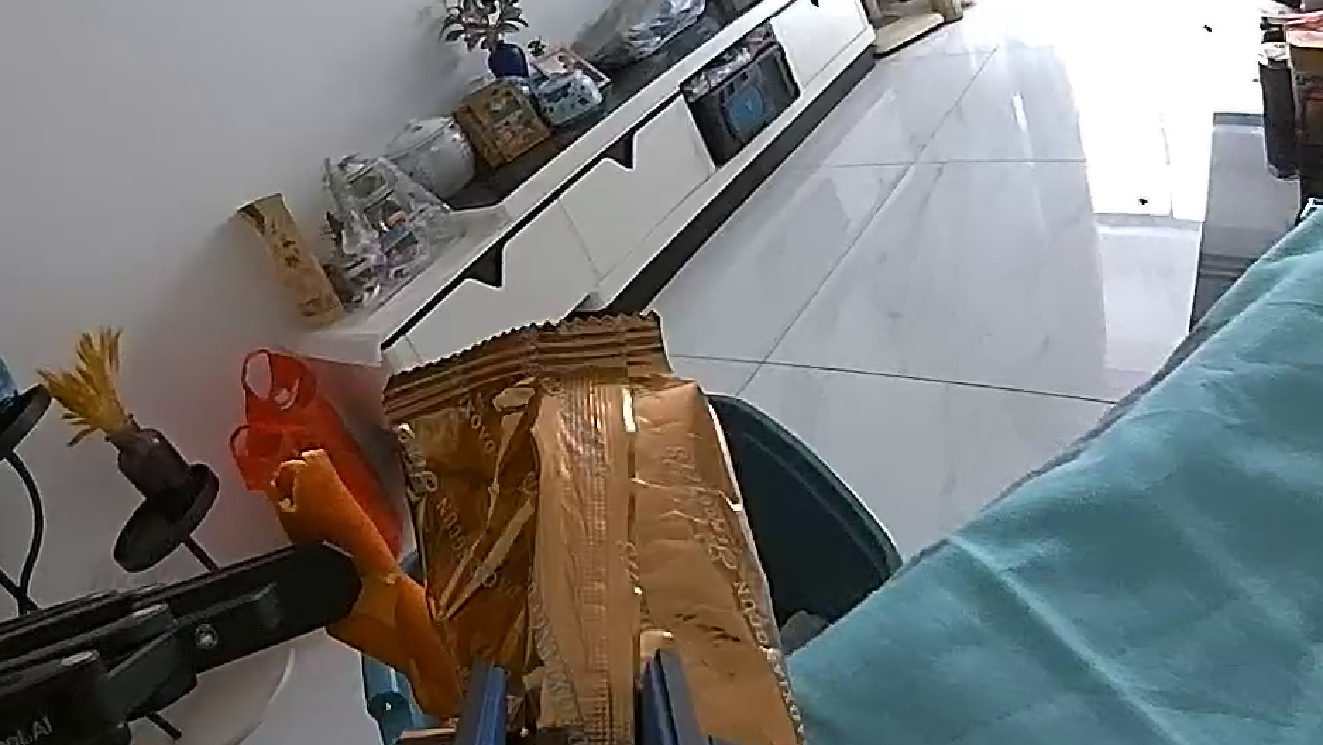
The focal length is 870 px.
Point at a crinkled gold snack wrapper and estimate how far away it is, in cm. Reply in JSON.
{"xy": [564, 467], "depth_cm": 14.2}
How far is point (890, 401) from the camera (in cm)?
128.8
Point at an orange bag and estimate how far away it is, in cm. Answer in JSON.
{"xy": [291, 416], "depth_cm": 154.8}
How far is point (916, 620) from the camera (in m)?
0.178
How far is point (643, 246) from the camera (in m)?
1.848
